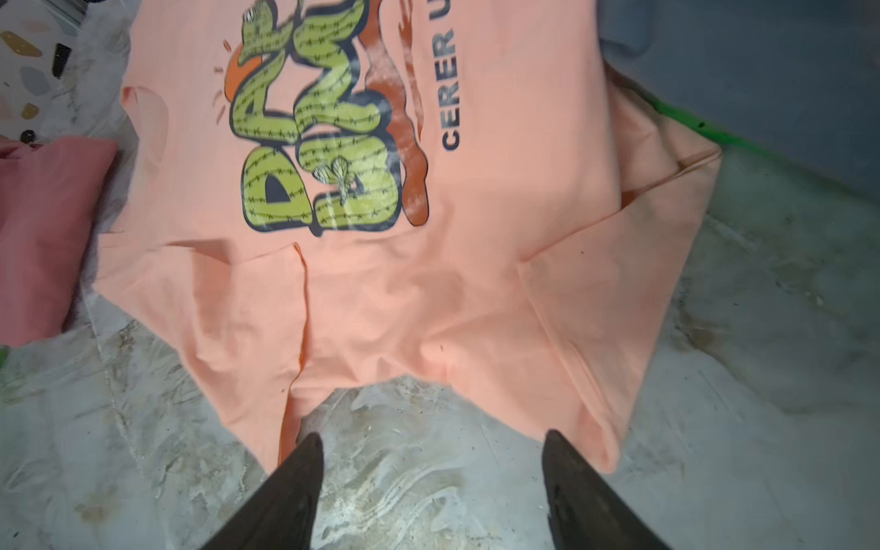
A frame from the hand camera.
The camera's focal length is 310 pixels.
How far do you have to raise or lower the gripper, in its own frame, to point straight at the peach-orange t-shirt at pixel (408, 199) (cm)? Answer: About 3 cm up.
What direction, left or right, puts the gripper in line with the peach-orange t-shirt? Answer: The peach-orange t-shirt? left.
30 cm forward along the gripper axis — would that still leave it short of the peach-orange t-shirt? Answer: Nope
